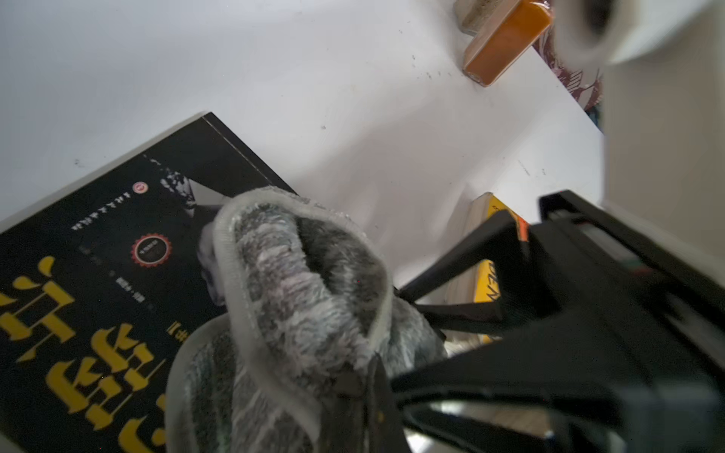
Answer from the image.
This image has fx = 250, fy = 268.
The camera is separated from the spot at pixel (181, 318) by 12.5 cm.
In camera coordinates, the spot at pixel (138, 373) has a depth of 11.3 cm.
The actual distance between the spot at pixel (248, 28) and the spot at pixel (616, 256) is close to 27.1 cm.
